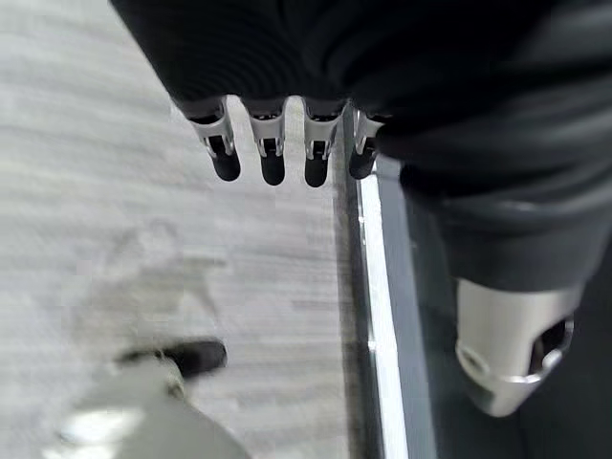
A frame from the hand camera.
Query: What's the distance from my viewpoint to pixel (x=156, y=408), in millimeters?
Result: 218 millimeters
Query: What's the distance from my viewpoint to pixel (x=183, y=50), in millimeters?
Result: 64 millimeters
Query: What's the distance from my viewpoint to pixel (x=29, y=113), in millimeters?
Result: 592 millimeters
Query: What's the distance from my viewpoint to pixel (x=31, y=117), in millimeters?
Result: 592 millimeters
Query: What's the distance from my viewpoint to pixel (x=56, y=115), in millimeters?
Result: 610 millimeters
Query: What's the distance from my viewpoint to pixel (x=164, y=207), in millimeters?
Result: 633 millimeters
